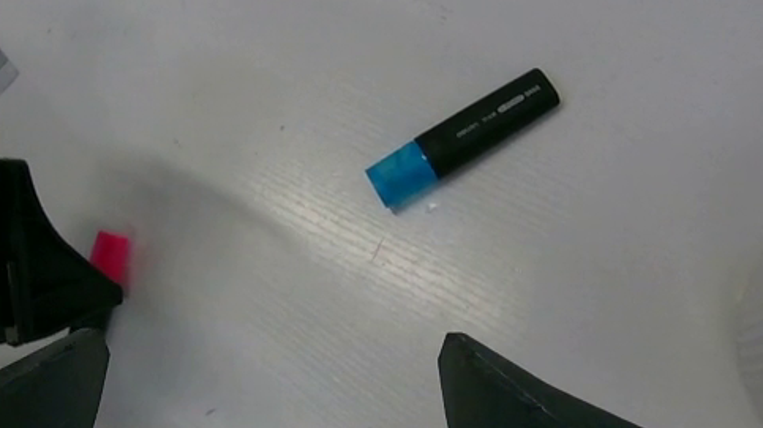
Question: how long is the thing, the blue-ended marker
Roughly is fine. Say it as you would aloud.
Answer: ten centimetres

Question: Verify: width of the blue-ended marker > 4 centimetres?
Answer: no

